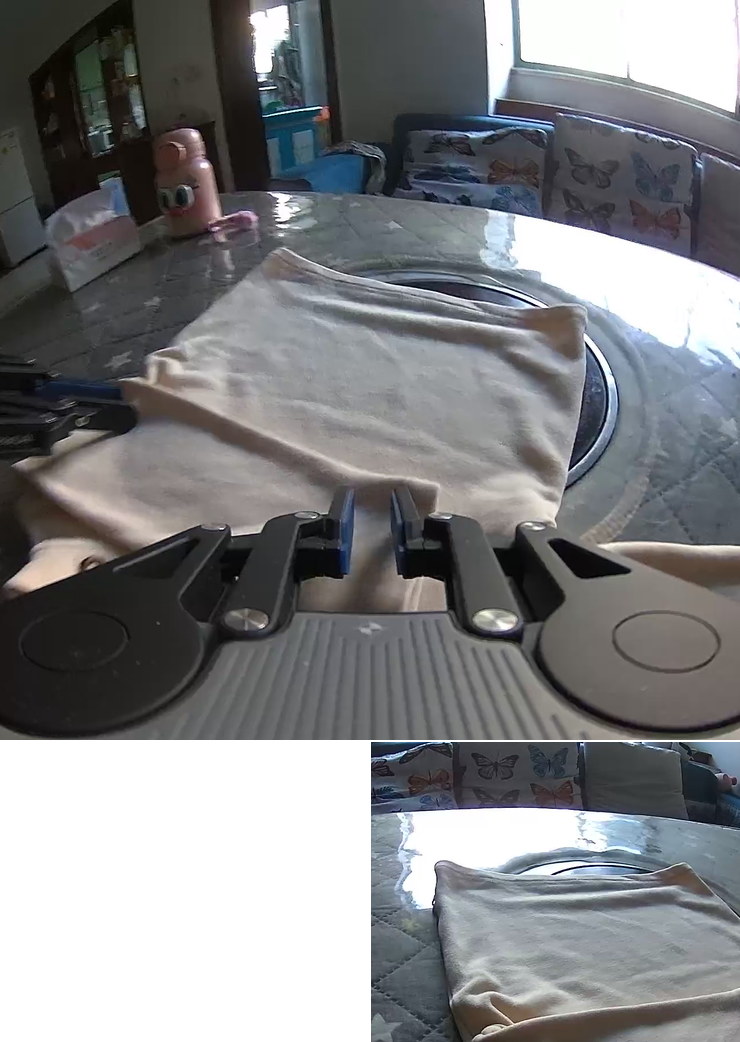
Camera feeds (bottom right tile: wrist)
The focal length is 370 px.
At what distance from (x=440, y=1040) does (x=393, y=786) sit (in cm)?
164.8

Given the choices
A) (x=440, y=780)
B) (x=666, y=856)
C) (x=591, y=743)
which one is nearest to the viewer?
(x=666, y=856)

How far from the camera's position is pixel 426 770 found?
1615 mm

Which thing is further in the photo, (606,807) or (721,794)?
(721,794)

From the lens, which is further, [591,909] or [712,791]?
[712,791]

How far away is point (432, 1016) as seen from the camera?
19.0cm

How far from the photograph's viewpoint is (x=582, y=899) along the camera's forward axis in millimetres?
333

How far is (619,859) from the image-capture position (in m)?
0.448

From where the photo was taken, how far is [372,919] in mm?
272

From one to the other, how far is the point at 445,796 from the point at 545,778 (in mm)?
496

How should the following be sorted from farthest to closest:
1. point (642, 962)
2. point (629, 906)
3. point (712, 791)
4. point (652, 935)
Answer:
point (712, 791) > point (629, 906) > point (652, 935) > point (642, 962)

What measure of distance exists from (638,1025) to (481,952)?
0.113m

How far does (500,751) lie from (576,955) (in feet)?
5.397

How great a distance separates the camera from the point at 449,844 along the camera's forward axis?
0.426 meters

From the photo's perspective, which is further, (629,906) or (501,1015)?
(629,906)

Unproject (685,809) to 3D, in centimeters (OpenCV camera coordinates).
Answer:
(75.3, -49.9, 201.2)

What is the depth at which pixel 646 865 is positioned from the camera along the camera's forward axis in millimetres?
441

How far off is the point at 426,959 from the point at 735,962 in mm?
245

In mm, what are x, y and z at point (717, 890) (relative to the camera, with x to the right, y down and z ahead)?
(196, -9, 415)

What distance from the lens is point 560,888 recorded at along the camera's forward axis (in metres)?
0.348

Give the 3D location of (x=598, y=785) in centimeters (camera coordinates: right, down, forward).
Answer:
(23.2, -57.7, 189.6)

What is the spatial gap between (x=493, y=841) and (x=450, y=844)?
2.09 inches

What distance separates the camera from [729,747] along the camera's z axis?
7.441 ft
